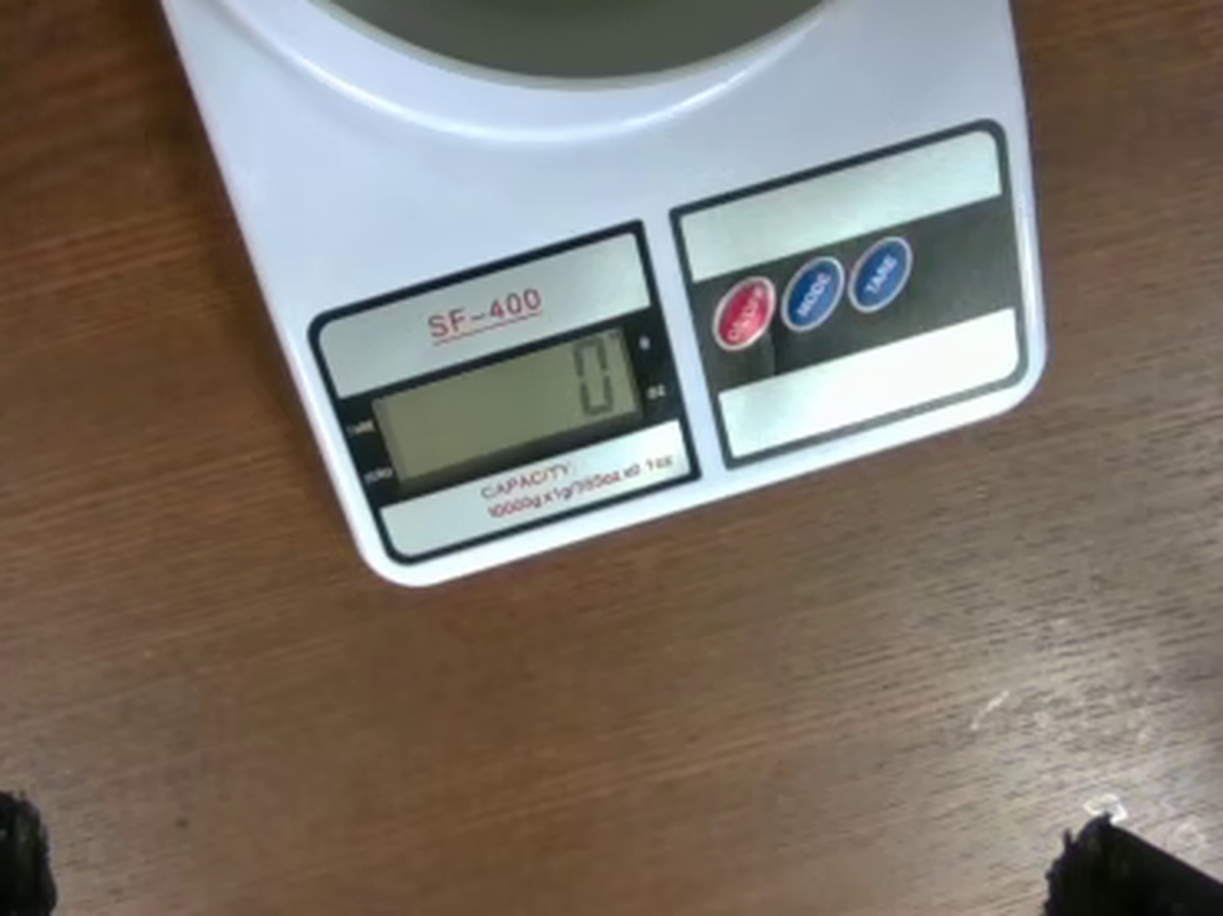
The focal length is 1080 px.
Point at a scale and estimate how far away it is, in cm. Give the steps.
Position in the image: (621, 130)
Endpoints: (253, 251), (1014, 34)
Size in pixels = √((1014 - 253)² + (251 - 34)²) = 791 px
True size ≈ 15.2 cm
Distance from the camera = focal length · true size / size in pixels = 1080 · 15.2 / 791 = 20.8 cm
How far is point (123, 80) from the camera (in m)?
0.214
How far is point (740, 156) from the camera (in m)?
0.206
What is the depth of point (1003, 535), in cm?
25.6
